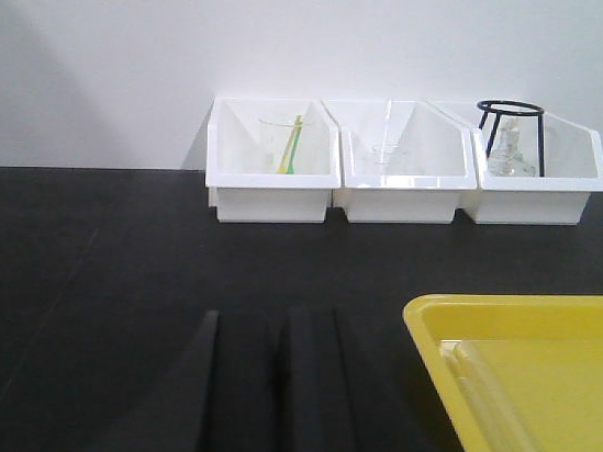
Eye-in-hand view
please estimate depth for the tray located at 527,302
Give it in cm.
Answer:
45.6
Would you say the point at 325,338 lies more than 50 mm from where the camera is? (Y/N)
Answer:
Y
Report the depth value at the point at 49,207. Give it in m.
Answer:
0.670
